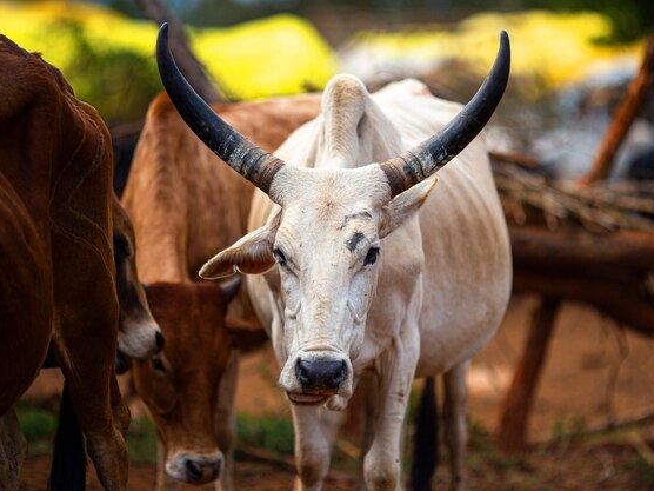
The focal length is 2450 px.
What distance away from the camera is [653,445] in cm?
1505

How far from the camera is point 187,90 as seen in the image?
28.2ft

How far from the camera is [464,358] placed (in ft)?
37.0

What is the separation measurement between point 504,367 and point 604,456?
7.87 m

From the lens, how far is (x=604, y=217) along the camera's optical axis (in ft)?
48.7

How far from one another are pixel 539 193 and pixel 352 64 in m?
15.7

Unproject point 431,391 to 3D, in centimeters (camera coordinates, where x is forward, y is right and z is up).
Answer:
(1270, 54, -76)

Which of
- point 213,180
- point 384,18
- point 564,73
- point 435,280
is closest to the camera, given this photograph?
point 435,280

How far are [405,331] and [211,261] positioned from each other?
109 centimetres

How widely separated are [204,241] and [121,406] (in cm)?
278

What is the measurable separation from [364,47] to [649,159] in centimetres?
492

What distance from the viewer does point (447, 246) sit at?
1032cm

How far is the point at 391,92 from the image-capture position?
1249 cm

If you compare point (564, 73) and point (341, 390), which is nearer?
point (341, 390)

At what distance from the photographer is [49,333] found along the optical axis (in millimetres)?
7411

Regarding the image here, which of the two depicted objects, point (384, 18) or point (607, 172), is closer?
point (607, 172)

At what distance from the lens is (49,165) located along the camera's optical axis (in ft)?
25.0

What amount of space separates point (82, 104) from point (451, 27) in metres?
20.8

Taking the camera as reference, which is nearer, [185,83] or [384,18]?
[185,83]

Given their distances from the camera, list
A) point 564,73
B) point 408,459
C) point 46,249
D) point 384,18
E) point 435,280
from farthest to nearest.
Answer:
1. point 384,18
2. point 564,73
3. point 408,459
4. point 435,280
5. point 46,249

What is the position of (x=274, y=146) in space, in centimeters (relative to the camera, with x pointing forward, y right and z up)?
(1264, -27, 51)

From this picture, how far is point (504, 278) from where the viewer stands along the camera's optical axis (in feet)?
37.5

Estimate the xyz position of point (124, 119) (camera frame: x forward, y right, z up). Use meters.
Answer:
(22.72, -1.88, 1.17)
